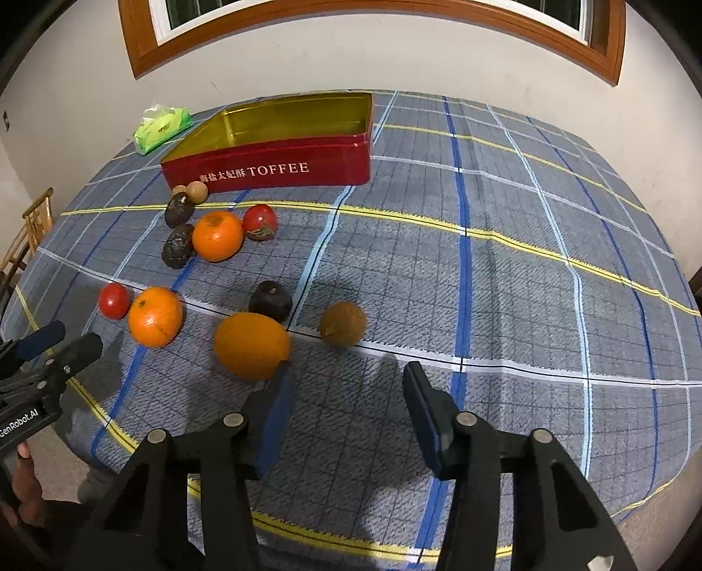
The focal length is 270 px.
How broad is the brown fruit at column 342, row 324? That'd be about 25 millimetres.
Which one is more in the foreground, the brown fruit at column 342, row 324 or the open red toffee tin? The brown fruit is closer.
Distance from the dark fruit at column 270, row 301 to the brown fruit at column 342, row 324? Close to 44 millimetres.
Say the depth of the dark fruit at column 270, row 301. 150 millimetres from the camera.
